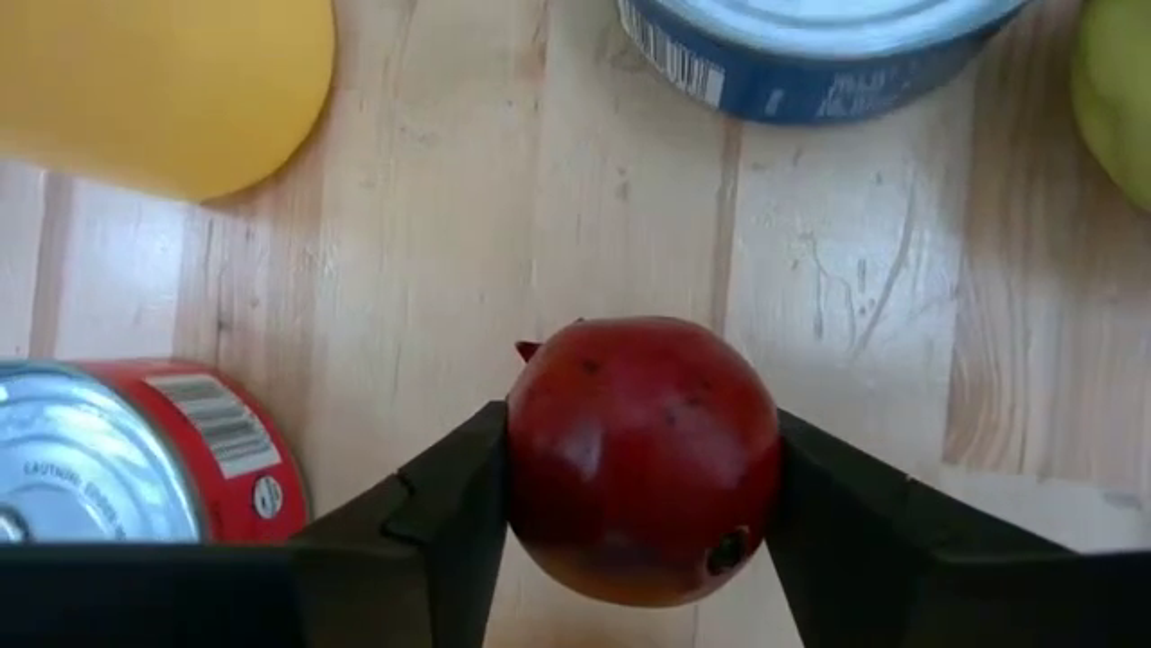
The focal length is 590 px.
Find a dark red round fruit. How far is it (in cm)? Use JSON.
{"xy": [641, 423], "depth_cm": 7.9}
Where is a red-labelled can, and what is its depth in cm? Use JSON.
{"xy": [146, 456], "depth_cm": 11.3}
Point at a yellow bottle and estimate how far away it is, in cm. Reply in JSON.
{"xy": [166, 90], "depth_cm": 10.4}
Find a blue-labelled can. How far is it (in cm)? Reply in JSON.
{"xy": [785, 62], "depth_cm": 9.4}
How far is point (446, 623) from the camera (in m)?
0.067
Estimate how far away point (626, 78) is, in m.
0.127
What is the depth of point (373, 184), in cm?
13.8
